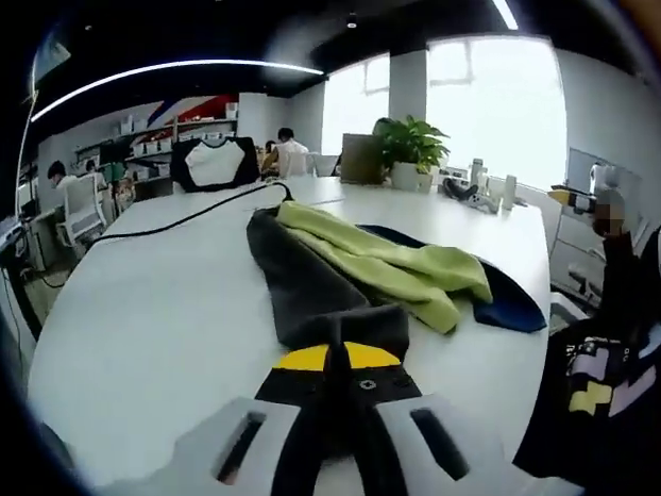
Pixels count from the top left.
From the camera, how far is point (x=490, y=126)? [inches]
approximately 66.6 inches
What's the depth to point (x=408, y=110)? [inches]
approximately 95.6 inches
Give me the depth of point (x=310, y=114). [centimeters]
approximately 425.4 centimeters
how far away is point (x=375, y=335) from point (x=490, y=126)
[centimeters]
approximately 268.4 centimeters
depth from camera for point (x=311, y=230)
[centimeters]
approximately 31.2 centimeters
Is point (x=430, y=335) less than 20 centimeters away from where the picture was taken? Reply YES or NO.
YES
